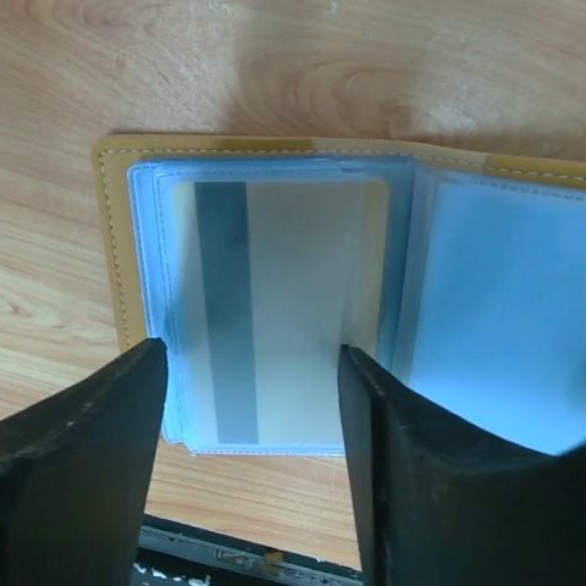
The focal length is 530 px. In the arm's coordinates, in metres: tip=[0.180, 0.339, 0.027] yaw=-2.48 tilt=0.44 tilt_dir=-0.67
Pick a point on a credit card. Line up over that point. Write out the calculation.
Credit card: pixel (276, 307)
Going straight down, the gripper lands at: (250, 350)
Error right in the image ≈ 0.007 m
Error up in the image ≈ 0.014 m
Image right, in the arm's axes = (cos(yaw), sin(yaw)) = (cos(-2.48), sin(-2.48)) = (-0.789, -0.614)
Image up, in the arm's axes = (-sin(yaw), cos(yaw)) = (0.614, -0.789)
Move = error right × image right + error up × image up = 0.007 × (-0.789, -0.614) + 0.014 × (0.614, -0.789) = (0.003, -0.015) m
Target = tip + move = (0.180, 0.339) + (0.003, -0.015) = (0.183, 0.324) m
Distance to move = √(0.003² + (-0.015)²) = 0.015 m
Lined up before the move (within 0.02 m)? 0.015 < 0.02, so yes
